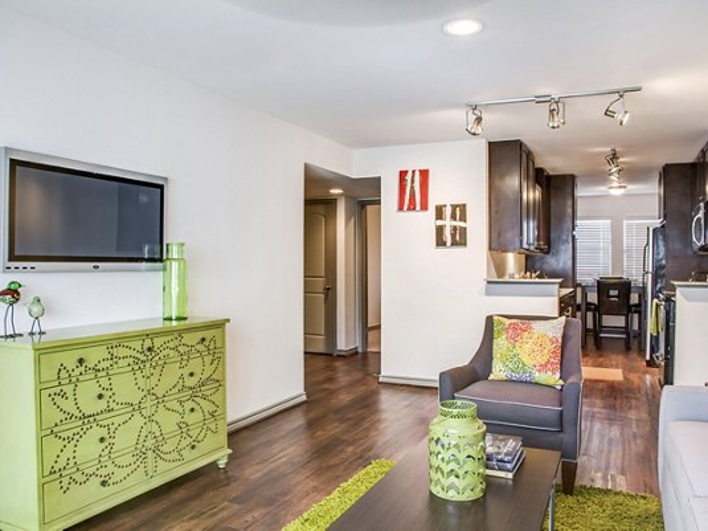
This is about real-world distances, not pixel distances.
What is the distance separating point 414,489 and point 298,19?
2148 mm

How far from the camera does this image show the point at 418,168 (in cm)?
571

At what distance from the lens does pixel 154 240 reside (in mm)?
3430

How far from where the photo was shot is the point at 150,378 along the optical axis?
2914 mm

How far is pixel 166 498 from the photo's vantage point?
299cm

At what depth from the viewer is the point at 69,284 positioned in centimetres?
294

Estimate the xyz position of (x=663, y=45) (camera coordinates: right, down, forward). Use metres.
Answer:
(1.70, -1.20, 3.06)

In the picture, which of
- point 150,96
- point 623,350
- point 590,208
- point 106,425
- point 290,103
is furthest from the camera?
point 590,208

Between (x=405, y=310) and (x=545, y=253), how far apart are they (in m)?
3.23

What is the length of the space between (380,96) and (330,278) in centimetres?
391

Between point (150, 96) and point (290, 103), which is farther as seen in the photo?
point (290, 103)

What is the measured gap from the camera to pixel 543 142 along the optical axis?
5.60 meters

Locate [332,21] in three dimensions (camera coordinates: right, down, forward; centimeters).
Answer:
(-10, -115, 269)

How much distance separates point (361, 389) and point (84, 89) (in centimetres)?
360

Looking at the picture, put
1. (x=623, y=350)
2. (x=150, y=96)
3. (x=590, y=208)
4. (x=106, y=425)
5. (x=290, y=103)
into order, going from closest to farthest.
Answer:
(x=106, y=425) → (x=150, y=96) → (x=290, y=103) → (x=623, y=350) → (x=590, y=208)

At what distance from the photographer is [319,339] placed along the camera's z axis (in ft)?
25.2

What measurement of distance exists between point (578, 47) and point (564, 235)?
523 cm

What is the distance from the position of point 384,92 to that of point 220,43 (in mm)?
1262

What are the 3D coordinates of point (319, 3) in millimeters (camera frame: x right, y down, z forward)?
(-150, -1150, 2495)

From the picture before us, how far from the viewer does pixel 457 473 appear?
6.29 ft

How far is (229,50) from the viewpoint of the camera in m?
3.21

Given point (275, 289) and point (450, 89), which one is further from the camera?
point (275, 289)

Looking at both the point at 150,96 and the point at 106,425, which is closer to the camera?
the point at 106,425
